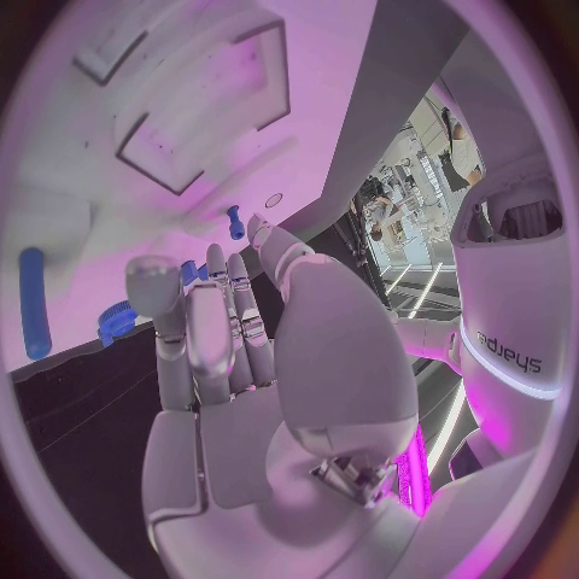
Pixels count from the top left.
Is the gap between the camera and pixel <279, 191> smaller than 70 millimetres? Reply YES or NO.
NO.
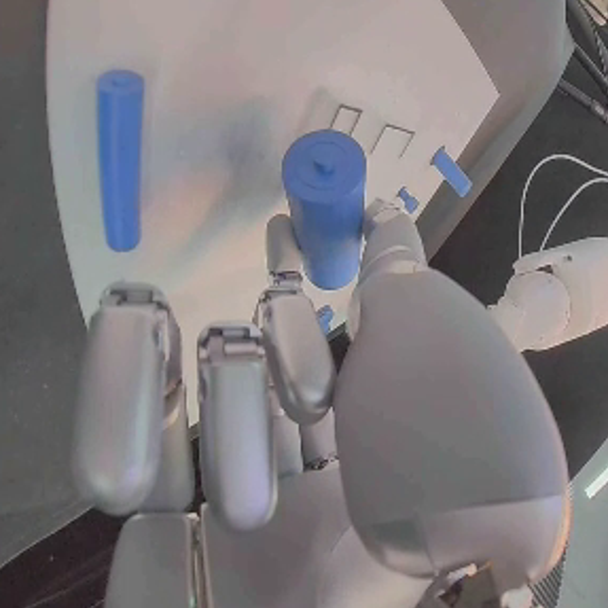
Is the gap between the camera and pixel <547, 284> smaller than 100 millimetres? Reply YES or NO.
NO.
